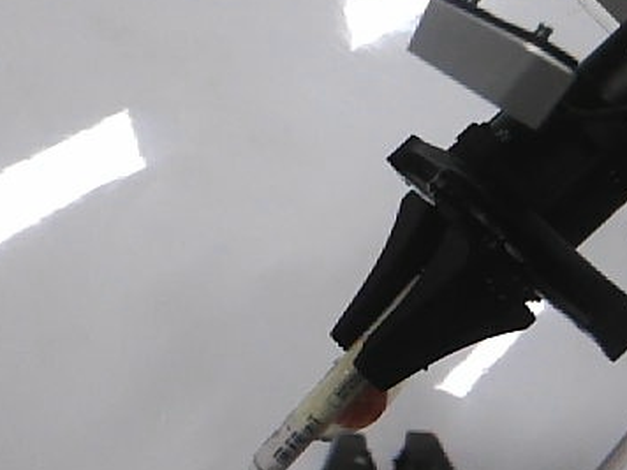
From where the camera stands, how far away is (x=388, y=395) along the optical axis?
0.357 meters

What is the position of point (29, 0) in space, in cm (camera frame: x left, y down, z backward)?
(16.4, -13.6, -52.5)

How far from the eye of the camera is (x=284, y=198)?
524 millimetres

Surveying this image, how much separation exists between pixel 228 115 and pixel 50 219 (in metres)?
0.132

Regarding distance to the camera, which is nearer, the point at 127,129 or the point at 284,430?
the point at 284,430

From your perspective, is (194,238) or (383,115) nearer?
(194,238)

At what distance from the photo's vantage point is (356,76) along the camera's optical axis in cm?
59.9

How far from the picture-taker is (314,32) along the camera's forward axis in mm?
606

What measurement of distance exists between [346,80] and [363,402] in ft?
0.978

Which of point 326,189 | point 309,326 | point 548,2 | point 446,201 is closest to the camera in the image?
point 446,201

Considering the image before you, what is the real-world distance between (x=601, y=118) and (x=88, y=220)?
272mm

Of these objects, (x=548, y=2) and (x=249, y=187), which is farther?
(x=548, y=2)

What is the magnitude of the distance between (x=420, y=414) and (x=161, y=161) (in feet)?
0.673

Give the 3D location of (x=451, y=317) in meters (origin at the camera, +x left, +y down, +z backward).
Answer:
(-0.053, 0.032, -0.332)

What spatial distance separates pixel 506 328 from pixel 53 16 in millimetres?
335

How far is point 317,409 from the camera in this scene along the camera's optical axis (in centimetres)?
34.7

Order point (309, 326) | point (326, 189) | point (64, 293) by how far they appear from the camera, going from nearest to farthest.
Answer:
point (64, 293), point (309, 326), point (326, 189)

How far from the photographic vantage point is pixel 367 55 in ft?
2.014

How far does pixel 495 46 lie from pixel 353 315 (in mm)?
129

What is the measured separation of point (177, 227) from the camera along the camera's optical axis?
48.6cm

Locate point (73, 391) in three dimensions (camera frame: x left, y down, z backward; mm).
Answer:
(113, 74, -420)

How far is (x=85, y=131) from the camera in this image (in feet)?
1.626

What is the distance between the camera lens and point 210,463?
42.6 cm
